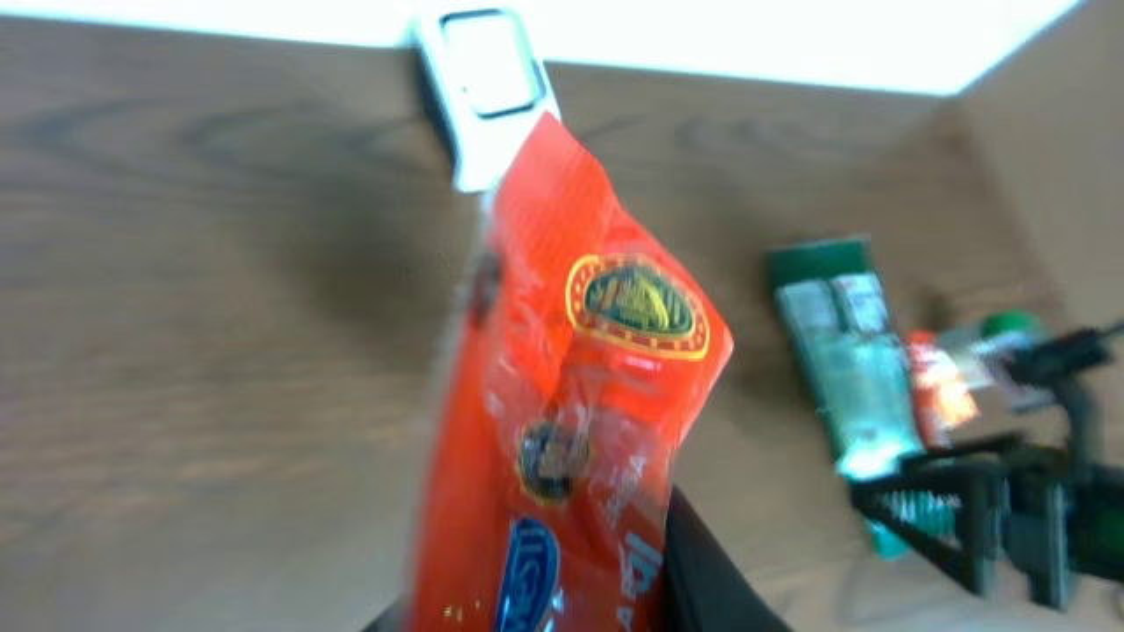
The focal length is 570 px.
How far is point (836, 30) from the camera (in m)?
0.650
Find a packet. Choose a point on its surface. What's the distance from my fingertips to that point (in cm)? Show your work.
Where the fingertips would meet: at (560, 518), depth ≈ 9.5 cm
Packet: at (594, 350), depth ≈ 8.6 cm
Forward = object depth - fingertip depth = 8.6 - 9.5 = -0.9 cm
Right of the fingertips ≈ 0.5 cm
Down from the fingertips ≈ -2.9 cm
Straight-line distance = √(forward² + right² + down²) = √((-0.9)² + 0.5² + (-2.9)²) = 3.1 cm
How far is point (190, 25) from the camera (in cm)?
43.8
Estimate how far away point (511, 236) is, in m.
0.096
